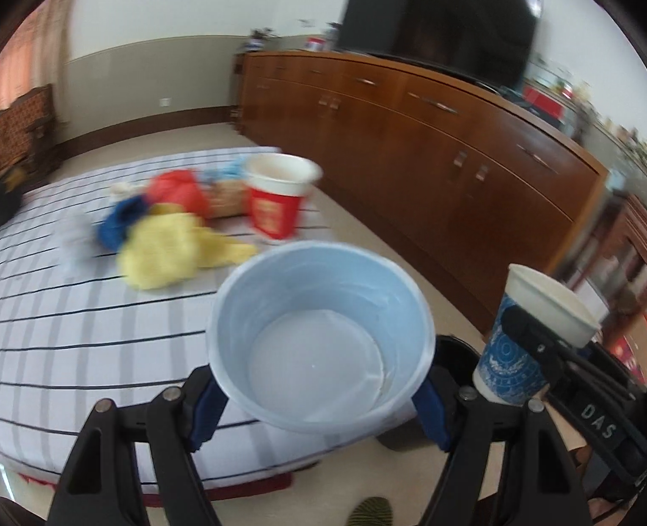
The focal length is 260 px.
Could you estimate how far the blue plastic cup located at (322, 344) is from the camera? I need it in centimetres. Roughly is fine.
It's roughly 12 centimeters from the lens.
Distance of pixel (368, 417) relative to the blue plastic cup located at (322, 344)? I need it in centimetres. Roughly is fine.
Looks like 5 centimeters.
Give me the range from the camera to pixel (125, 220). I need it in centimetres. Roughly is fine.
Its depth is about 16 centimeters.
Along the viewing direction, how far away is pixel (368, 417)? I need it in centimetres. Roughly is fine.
Around 7 centimeters.
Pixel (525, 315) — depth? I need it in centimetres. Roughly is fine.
I'd estimate 11 centimeters.
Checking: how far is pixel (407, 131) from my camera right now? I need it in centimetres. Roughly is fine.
Somewhere near 86 centimeters.
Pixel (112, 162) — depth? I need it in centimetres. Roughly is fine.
It's 137 centimeters away.
